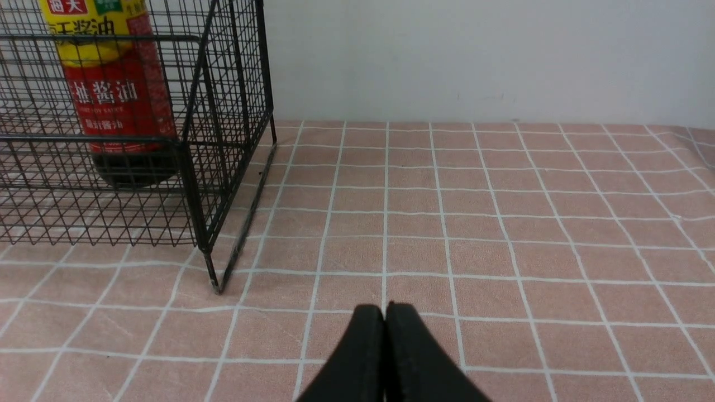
Tell me if the spot at (157, 263) is nearer to the camera than 90 cm. Write 1 for yes and 0 for no.
Answer:
1
Quick one: depth of the spot at (498, 197)?
Answer:
Around 48.7 cm.
Pick the nearer of the spot at (540, 275) and the spot at (83, 182).
Answer:
I'd say the spot at (540, 275).
I'd like the distance from the camera to the spot at (332, 114).
Answer:
The camera is 64.0 cm from the spot at (332, 114).
